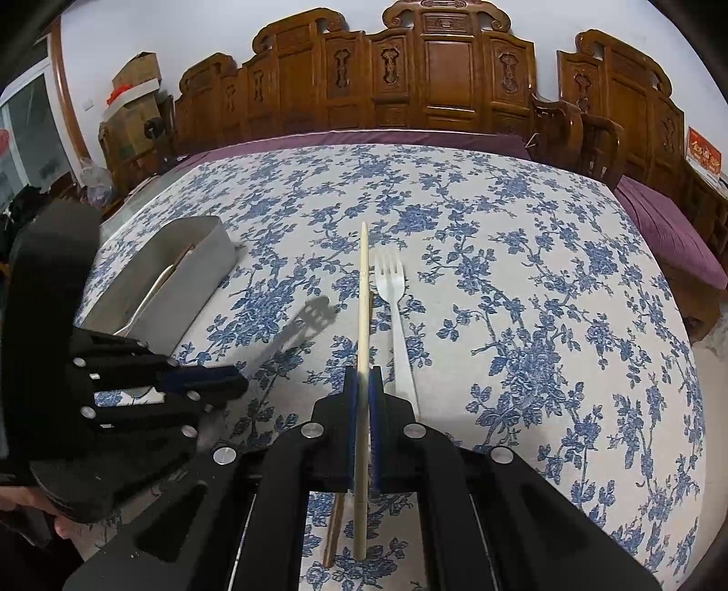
Seen from the camera, the point at (572, 152) lies at a depth of 0.402 m.
Relative to the point at (453, 325), the point at (204, 248) is further back by 0.036 m.
Depth-wise, of the point at (173, 259) and the point at (250, 146), the nearer is the point at (173, 259).
The image puts the point at (429, 185) at a depth of 0.363 m.
